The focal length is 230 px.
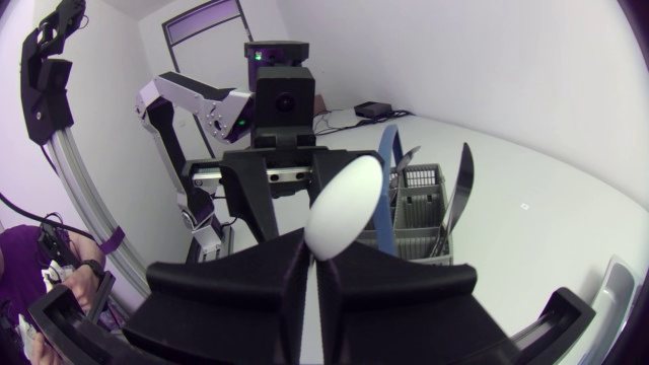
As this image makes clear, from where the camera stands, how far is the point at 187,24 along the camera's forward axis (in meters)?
2.196

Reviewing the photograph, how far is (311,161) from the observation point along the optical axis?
0.171 meters

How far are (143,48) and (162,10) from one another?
1.889 feet

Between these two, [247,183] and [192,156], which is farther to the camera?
[192,156]

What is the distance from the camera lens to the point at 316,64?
203.9 cm

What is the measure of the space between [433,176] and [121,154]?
201.3 centimetres

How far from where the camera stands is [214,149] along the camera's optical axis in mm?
2856

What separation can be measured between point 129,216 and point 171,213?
64.8 centimetres

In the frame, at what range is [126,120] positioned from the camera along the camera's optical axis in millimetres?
1516

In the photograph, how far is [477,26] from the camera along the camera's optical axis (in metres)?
0.474

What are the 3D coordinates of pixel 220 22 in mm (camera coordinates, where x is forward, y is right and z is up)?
(2299, -1198, 1878)

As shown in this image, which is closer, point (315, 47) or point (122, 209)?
point (122, 209)

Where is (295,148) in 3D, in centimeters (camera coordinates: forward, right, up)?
(16.8, -1.4, 1.6)

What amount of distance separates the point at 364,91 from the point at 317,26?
0.717 metres

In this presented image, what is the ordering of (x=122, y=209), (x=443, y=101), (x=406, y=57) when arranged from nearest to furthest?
(x=443, y=101), (x=406, y=57), (x=122, y=209)

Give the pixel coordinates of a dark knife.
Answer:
(461,193)

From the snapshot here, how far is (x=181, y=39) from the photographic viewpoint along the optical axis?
2.231m

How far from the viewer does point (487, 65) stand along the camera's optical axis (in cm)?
52.0
